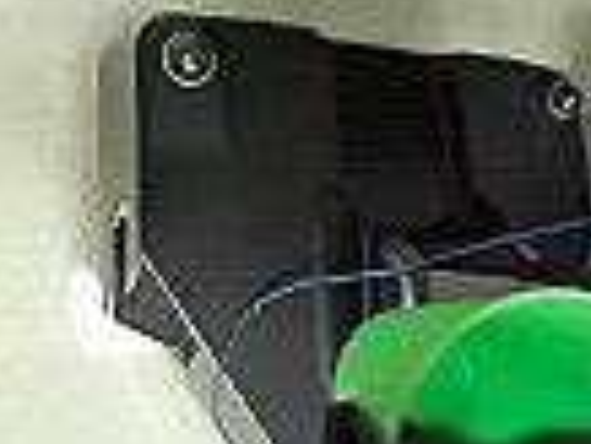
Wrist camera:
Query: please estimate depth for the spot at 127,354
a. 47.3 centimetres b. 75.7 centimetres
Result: b
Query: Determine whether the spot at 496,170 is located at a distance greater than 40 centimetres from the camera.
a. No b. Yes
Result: b
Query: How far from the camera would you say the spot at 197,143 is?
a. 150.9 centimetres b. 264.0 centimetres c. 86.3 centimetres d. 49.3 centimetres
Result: d
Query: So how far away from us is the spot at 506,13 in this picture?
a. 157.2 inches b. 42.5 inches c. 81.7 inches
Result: b
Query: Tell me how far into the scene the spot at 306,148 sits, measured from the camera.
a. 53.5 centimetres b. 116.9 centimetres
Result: a
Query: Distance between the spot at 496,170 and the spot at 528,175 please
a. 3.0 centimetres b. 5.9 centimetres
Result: b
